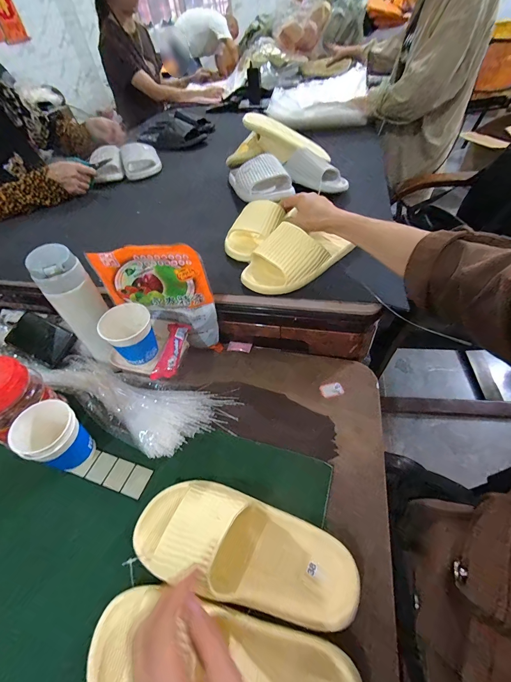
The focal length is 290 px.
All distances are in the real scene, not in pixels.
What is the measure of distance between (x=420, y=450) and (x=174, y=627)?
1.15 meters

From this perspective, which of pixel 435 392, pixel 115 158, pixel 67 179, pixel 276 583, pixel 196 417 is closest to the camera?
pixel 276 583

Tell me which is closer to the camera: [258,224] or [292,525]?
[292,525]

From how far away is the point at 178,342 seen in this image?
46.6cm

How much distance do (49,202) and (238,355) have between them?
725 mm

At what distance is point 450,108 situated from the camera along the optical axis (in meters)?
1.05

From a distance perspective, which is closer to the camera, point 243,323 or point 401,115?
point 243,323

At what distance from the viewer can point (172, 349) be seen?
45.3 centimetres

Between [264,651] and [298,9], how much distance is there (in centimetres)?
222.3

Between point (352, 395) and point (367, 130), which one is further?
point (367, 130)

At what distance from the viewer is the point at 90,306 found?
0.46 m

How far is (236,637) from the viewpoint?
277 millimetres

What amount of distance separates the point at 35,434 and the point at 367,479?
0.45 m

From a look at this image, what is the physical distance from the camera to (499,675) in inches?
6.99

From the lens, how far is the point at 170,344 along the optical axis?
1.502ft

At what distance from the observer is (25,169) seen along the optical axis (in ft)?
3.20

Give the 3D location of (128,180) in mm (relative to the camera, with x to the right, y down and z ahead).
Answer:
(-393, -496, 899)

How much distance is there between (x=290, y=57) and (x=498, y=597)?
2.31 meters

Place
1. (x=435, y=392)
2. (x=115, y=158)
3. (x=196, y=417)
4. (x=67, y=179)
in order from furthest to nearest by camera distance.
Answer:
(x=435, y=392)
(x=115, y=158)
(x=67, y=179)
(x=196, y=417)

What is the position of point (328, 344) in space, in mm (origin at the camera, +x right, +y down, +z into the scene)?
(130, 6, 520)

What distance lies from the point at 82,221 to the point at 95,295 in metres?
0.44

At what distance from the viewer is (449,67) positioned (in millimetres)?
980

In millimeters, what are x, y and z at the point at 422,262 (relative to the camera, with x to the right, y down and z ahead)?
(198, -93, 345)
